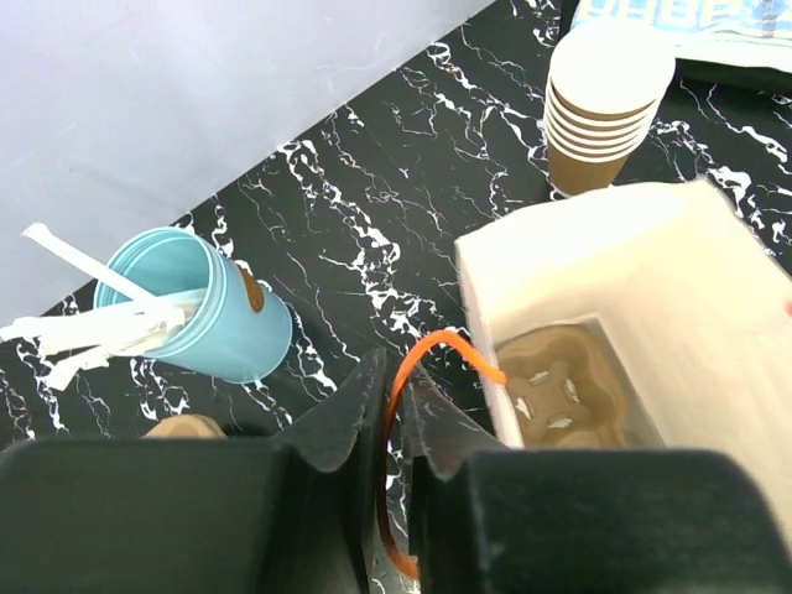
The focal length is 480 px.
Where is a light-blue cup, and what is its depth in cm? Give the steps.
Location: (235, 343)
Edge pixels: (116, 253), (270, 371)
Apparent size = sqrt((270 - 116)**2 + (371 - 253)**2) = 194 px
Real size ~ 17.9 cm
Depth = focal length * real size / apparent size = 480 * 17.9 / 194 = 44.3 cm
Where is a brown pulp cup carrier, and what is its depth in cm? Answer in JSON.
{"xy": [564, 390], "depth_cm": 38.1}
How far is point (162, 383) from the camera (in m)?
0.524
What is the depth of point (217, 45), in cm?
44.7
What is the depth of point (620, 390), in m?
0.367
